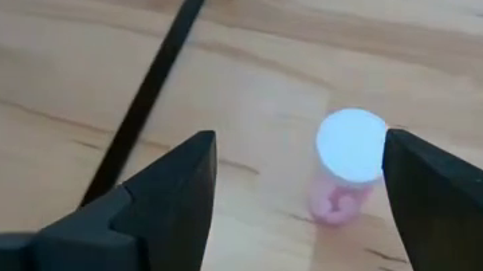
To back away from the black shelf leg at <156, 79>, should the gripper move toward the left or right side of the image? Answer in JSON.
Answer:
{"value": "right"}
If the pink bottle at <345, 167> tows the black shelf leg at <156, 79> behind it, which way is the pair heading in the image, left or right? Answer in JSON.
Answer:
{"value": "right"}
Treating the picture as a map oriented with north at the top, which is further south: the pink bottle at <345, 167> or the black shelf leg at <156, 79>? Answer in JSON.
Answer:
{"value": "the pink bottle"}
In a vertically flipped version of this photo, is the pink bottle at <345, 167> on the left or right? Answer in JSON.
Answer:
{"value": "right"}
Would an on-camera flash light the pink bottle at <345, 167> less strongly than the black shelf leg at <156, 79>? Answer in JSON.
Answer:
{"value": "no"}
